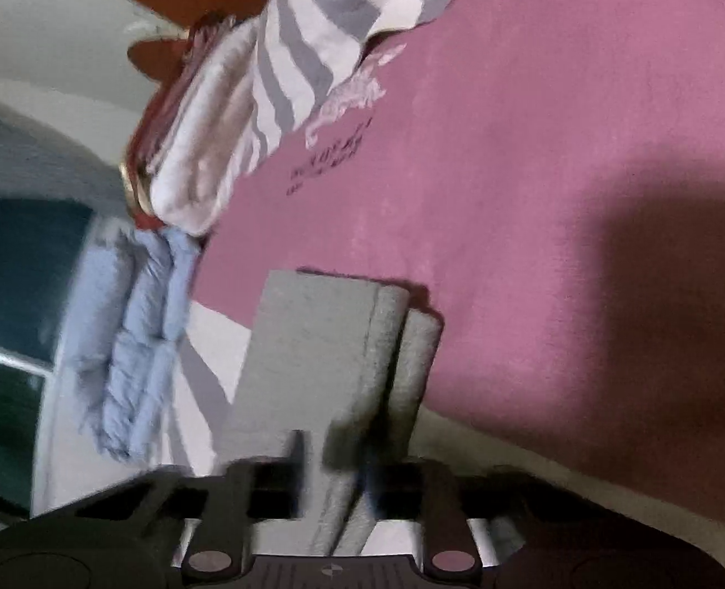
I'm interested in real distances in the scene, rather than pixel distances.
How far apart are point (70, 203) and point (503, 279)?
79.20 inches

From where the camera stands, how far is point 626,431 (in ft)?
0.260

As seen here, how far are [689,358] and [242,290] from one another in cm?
41.1

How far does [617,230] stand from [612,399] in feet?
0.151

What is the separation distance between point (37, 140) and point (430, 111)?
192.2 cm

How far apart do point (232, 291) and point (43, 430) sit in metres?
1.715

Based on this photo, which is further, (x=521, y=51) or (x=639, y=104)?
(x=521, y=51)

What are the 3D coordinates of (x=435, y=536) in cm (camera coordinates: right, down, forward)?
(1.3, 4.1, 6.1)

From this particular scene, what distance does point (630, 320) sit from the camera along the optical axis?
0.291 feet

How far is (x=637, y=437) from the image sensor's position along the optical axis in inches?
3.00

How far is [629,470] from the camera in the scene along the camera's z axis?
74 millimetres

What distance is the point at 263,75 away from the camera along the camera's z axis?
1.699 ft

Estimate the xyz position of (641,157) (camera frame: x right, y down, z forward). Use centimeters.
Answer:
(8.0, -4.2, 9.5)

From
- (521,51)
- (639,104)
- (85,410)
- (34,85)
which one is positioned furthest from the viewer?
(34,85)

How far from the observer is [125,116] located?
158.7cm

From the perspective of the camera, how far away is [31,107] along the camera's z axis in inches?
53.25

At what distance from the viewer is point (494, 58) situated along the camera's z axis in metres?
0.172

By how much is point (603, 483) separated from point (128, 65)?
5.578ft

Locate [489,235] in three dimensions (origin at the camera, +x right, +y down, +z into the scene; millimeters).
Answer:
(46, -22, 145)

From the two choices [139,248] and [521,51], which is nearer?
[521,51]

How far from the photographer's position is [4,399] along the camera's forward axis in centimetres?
134.5

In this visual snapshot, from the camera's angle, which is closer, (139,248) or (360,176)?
(360,176)

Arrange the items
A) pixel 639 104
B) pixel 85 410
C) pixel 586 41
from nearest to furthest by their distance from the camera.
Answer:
1. pixel 639 104
2. pixel 586 41
3. pixel 85 410
